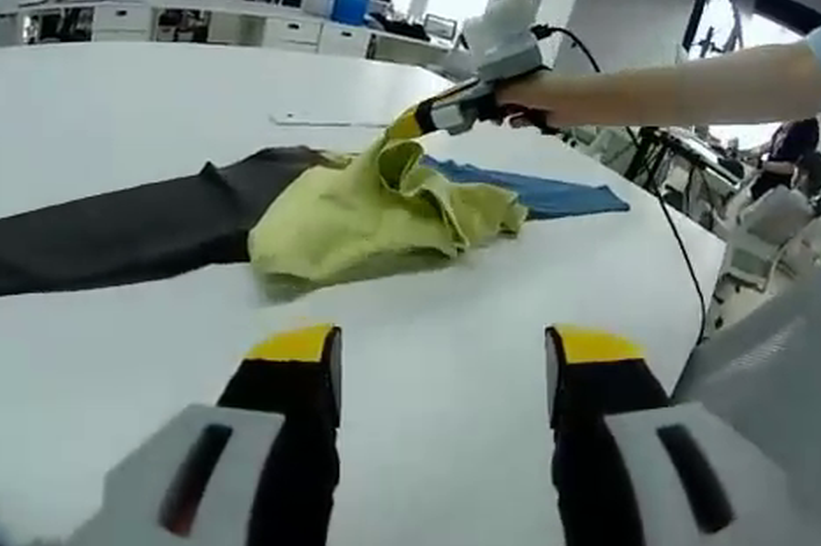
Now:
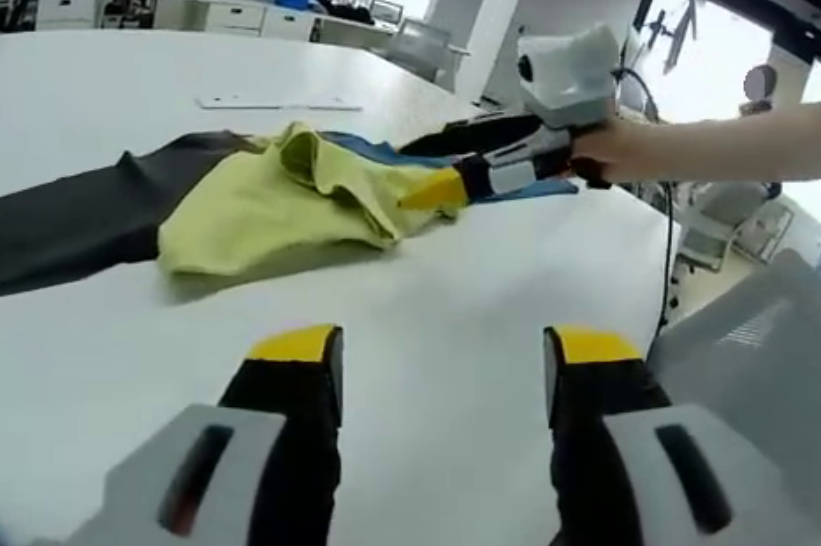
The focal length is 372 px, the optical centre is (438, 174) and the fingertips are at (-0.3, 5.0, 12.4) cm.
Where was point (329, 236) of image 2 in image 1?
[409, 245]
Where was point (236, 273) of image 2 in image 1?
[325, 277]
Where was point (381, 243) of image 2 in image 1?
[453, 253]
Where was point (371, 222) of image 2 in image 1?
[450, 233]
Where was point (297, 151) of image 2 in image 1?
[392, 162]
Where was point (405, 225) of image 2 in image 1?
[474, 237]
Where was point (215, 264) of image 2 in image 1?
[306, 268]
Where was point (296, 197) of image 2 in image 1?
[381, 208]
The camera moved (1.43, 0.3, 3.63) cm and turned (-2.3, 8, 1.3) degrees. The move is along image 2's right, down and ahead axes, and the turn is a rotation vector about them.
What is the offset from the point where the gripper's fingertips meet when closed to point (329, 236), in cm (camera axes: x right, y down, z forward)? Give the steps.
Match in image 1: (409, 245)
Lens distortion: too large to triangulate
Estimated depth ≈ 28.7 cm
Right of the camera ≈ -8.8 cm
Down from the camera ≈ 5.0 cm
Offset = (right, down, depth) − fingertips = (-8.8, 5.0, 28.7) − (-0.3, 5.0, 12.4) = (-8.5, 0.0, 16.3) cm
Would closing now pinch that exact spot? no
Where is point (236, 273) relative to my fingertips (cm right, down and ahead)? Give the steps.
Match in image 1: (325, 277)
Lens distortion: too large to triangulate
Estimated depth ≈ 21.4 cm
Right of the camera ≈ -13.4 cm
Down from the camera ≈ 6.6 cm
Offset = (right, down, depth) − fingertips = (-13.4, 6.6, 21.4) − (-0.3, 5.0, 12.4) = (-13.1, 1.6, 9.0) cm
Would closing now pinch that exact spot? no
